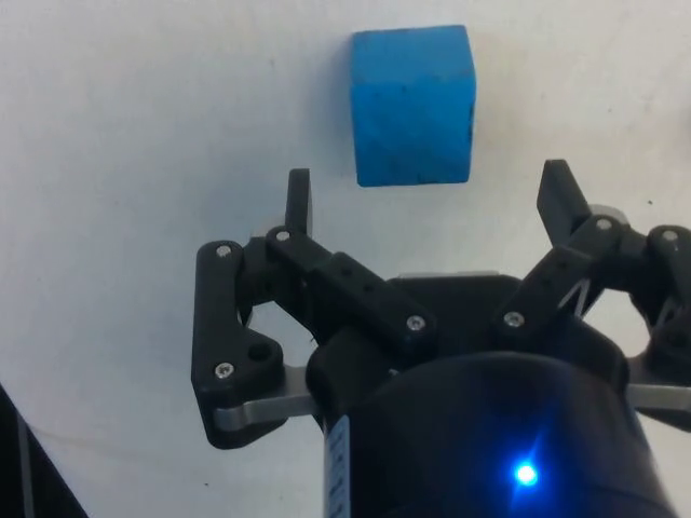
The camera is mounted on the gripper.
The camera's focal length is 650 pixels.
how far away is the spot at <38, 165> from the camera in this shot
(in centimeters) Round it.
35 centimeters
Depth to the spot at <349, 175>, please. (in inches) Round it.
14 inches
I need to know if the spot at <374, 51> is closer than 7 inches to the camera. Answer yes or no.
no
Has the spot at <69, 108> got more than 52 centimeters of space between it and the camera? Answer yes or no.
no
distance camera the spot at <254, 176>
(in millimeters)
349 millimeters
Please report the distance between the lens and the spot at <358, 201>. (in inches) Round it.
14 inches
